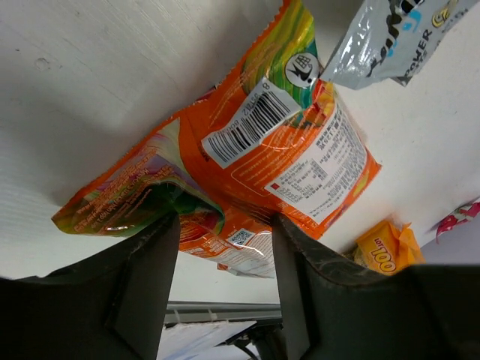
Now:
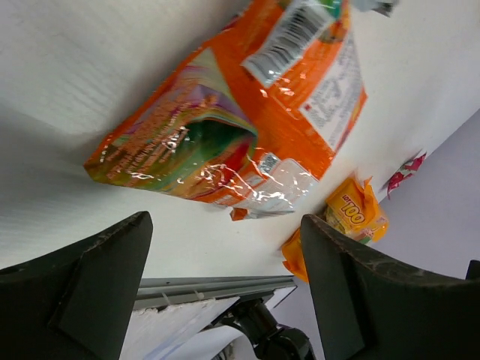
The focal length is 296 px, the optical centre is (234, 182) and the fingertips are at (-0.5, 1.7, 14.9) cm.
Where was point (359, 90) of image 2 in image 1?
[359, 166]
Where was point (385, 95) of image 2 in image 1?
[429, 144]
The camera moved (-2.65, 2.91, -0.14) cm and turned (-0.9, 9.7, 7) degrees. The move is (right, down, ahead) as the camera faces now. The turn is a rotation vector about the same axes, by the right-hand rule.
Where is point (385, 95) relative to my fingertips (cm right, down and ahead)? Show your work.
In image 1: (429, 144)
Lens distortion: small
Corrected for the turn = (429, 144) rotated by (0.9, -9.7, -7) degrees = (359, 124)
Parallax in y = 124 − 95 = 29 px
Pixels from centre = 124 − 182 = -58 px
Depth = (focal length × move down − pixels from centre × move ahead) ÷ parallax = (296 × 2.91 − (-58) × (-0.14)) ÷ 29 = (861.36 − 8.12) ÷ 29 = 853.24 ÷ 29 = 29.4 cm
Right of the camera ≈ 15.3 cm
Down from the camera ≈ -8.8 cm
From the fingertips = (right, down, depth) − fingertips = (15.3, -8.8, 29.4) − (-0.5, 1.7, 14.9) = (15.8, -10.5, 14.5) cm
Between the fingers? no
